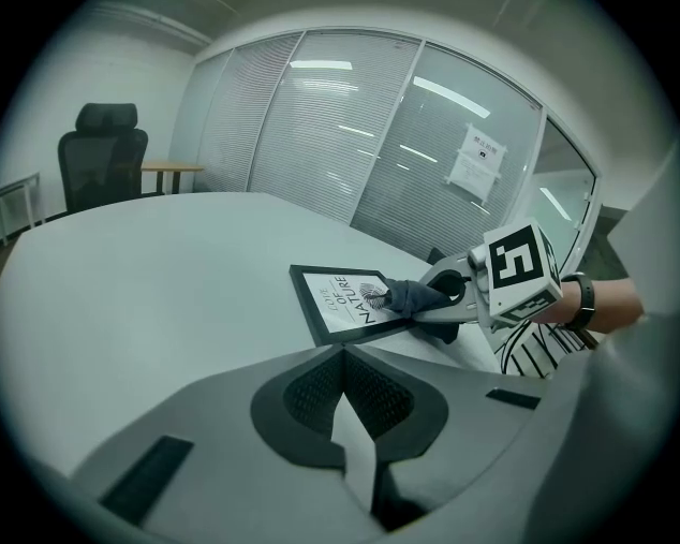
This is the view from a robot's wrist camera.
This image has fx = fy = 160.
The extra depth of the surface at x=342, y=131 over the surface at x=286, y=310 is 85.6 cm.
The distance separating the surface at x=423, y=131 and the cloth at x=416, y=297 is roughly 136.9 cm.
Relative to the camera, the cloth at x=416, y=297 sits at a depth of 21.2 cm.
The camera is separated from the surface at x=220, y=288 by 17.3 cm.
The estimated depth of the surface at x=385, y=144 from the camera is 100.3 cm.
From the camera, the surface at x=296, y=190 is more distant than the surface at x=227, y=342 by 120.8 cm.
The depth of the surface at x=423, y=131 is 88.6 cm.
